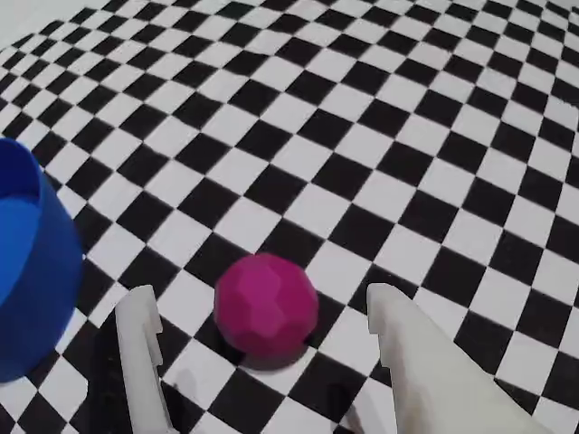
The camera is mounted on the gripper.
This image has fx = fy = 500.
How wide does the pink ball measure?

3.3cm

